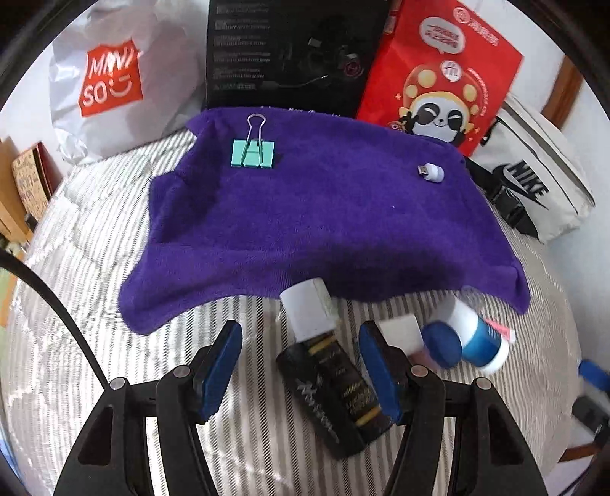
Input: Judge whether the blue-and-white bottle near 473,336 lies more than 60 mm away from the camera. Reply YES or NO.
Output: YES
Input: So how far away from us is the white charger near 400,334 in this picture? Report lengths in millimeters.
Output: 128 mm
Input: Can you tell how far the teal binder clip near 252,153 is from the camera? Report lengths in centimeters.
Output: 20.6 cm
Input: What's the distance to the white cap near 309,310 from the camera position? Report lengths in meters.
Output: 0.128 m
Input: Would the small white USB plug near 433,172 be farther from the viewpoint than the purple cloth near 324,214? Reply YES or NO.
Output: YES
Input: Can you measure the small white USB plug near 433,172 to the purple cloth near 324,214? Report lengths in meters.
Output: 0.173 m
